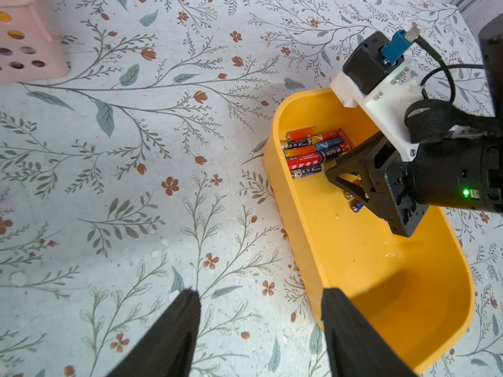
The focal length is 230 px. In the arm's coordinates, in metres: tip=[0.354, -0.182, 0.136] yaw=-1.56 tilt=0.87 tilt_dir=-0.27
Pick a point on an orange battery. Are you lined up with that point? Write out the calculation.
Orange battery: at (306, 132)
Where the gripper would land if it went straight down: (222, 279)
Gap right in the picture ≈ 0.093 m
Gap up in the picture ≈ 0.158 m
Picture right, in the arm's axes = (cos(yaw), sin(yaw)) = (cos(-1.56), sin(-1.56)) = (0.011, -1.000)
Picture up, in the arm's axes = (-sin(yaw), cos(yaw)) = (1.000, 0.011)
Move = gap right · picture right + gap up · picture up = 0.093 · (0.011, -1.000) + 0.158 · (1.000, 0.011) = (0.159, -0.091) m
New position = tip + move = (0.354, -0.182) + (0.159, -0.091) = (0.513, -0.273) m
Length of the move = √(0.159² + (-0.091)²) = 0.183 m
Lined up (within 0.02 m)? 0.183 ≥ 0.02, so no
